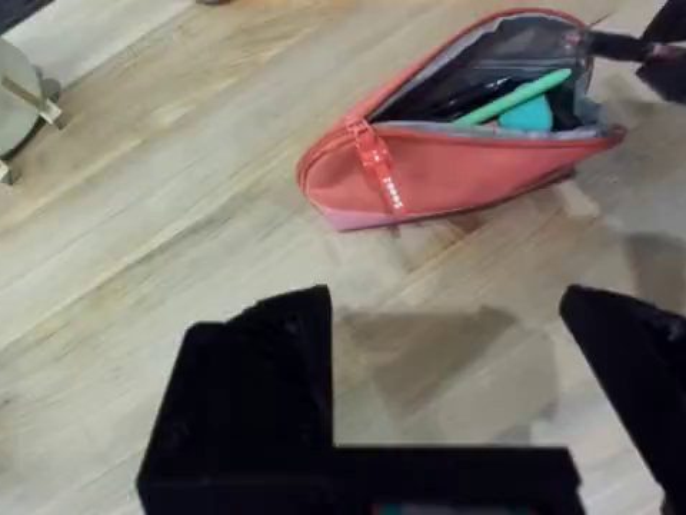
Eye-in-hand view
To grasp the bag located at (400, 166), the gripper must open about 110 mm.
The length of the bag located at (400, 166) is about 228 mm.
